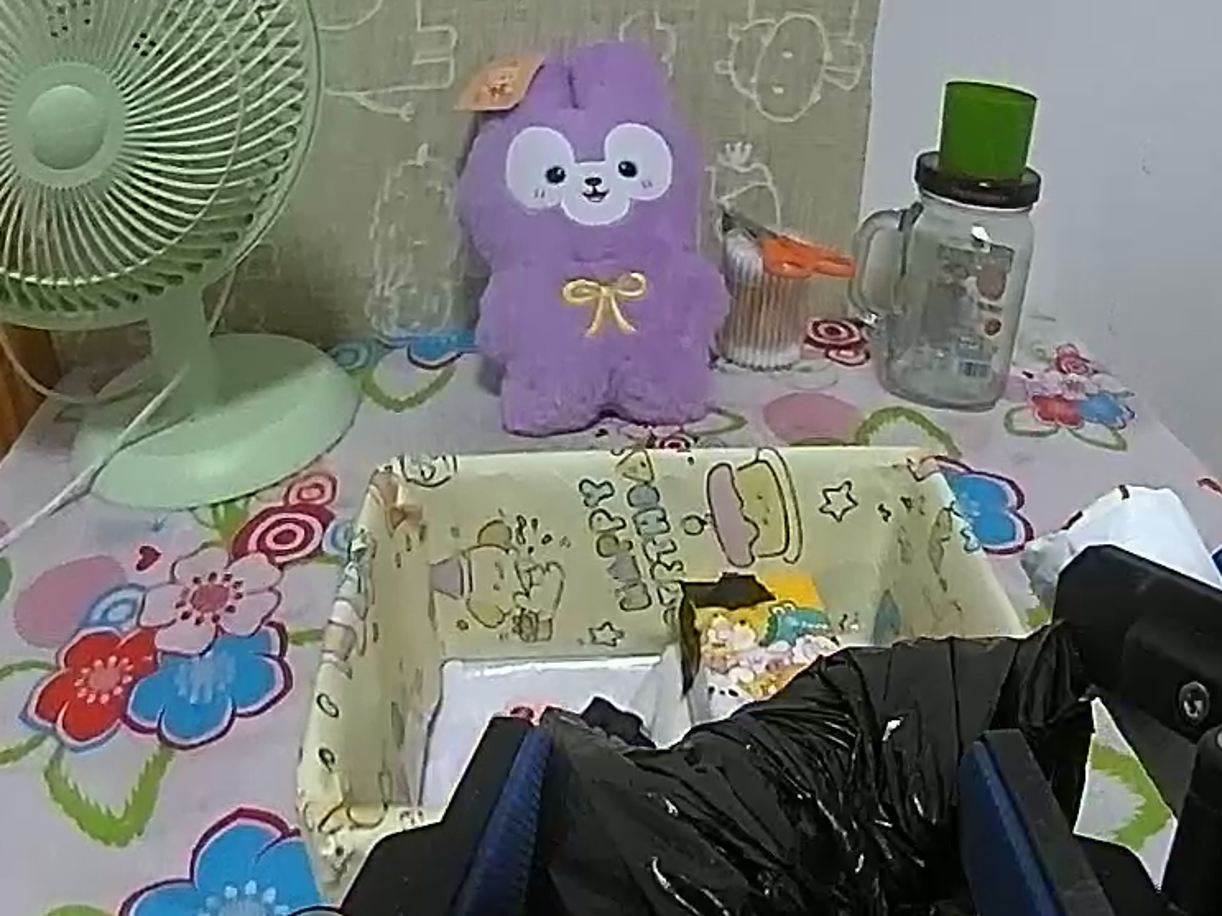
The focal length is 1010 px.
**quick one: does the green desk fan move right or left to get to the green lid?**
right

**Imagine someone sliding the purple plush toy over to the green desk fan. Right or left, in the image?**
left

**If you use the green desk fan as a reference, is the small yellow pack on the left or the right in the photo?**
right

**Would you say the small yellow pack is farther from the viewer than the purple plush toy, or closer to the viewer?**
closer

